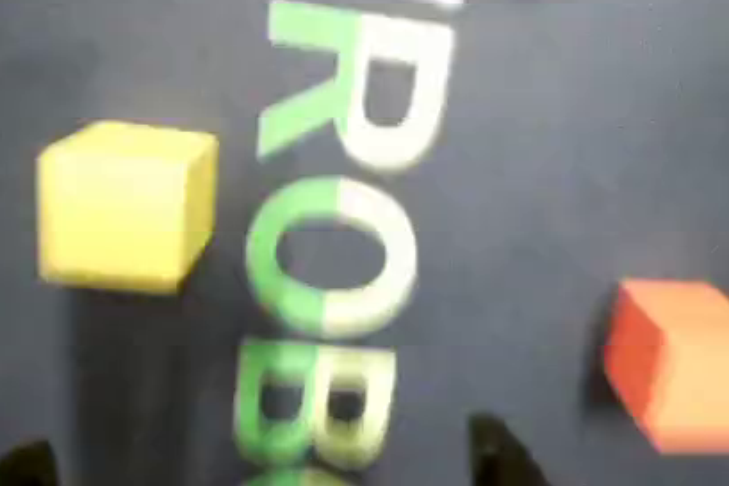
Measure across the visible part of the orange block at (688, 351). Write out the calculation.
Physical size ≈ 4.0 cm
Edge pixels: (665, 452), (704, 284)
Apparent size = √((704 - 665)² + (452 - 284)²) = 172 px
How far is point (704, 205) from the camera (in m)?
0.144
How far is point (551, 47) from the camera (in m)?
0.131
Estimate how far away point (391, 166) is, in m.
0.138
